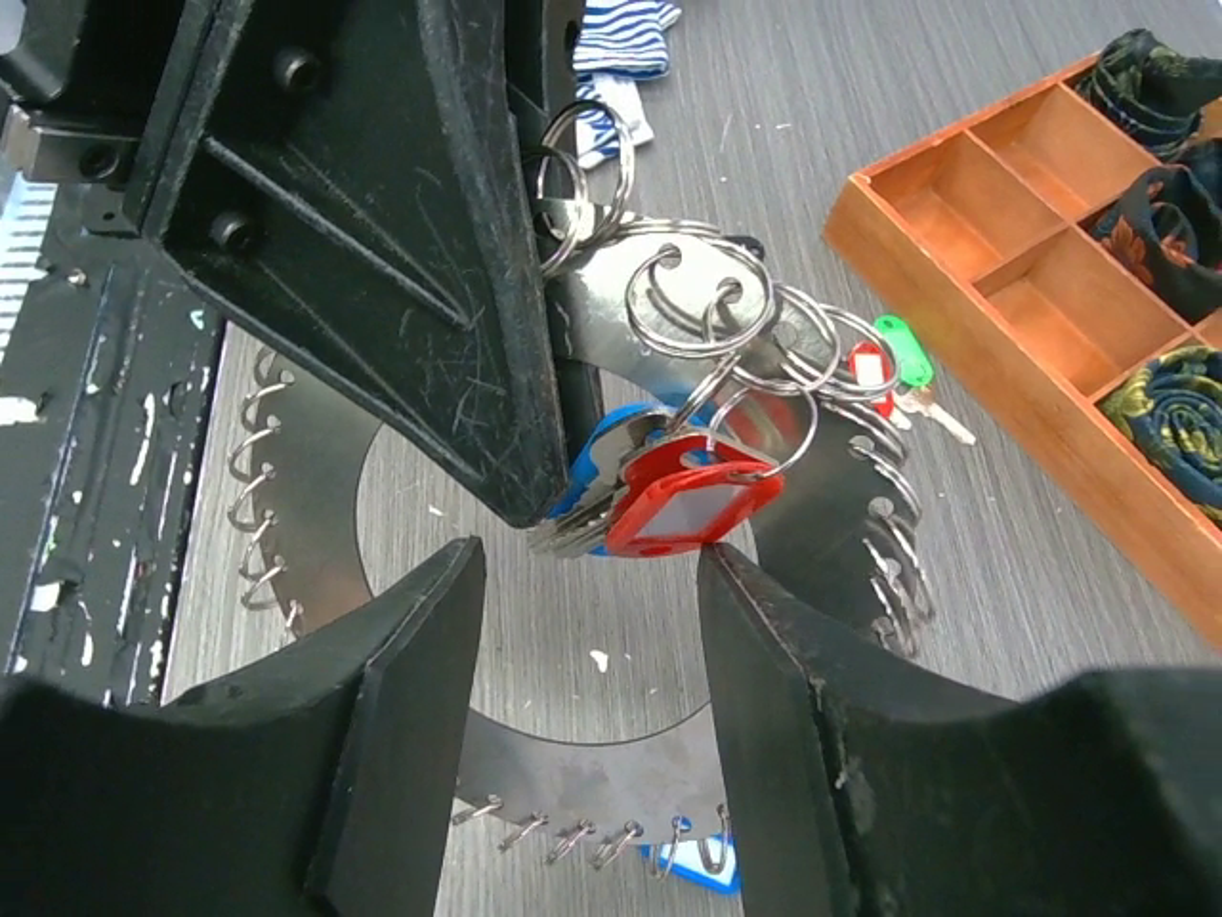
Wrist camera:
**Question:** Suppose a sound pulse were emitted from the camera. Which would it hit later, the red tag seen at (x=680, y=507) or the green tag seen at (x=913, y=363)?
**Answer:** The green tag

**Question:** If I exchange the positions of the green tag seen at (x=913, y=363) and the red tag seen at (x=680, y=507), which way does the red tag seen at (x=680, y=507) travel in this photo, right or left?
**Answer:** Right

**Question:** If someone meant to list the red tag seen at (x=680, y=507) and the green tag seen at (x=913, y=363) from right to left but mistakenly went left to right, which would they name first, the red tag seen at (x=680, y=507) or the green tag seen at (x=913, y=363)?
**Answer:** The red tag

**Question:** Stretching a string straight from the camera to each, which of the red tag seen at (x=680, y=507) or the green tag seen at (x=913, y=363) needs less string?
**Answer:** The red tag

